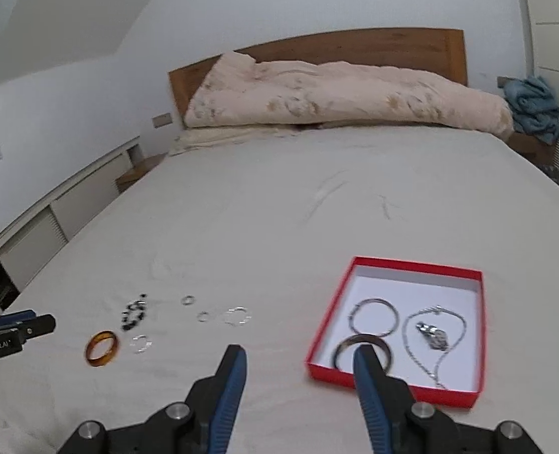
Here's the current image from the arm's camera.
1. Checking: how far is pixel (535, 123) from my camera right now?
About 1.131 metres.
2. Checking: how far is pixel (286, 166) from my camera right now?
About 1.022 metres.
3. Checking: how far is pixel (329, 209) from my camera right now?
About 0.699 metres.
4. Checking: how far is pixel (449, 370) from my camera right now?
About 0.292 metres.
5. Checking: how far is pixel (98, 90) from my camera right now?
About 1.684 metres.
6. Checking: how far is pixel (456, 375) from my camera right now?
About 0.284 metres.
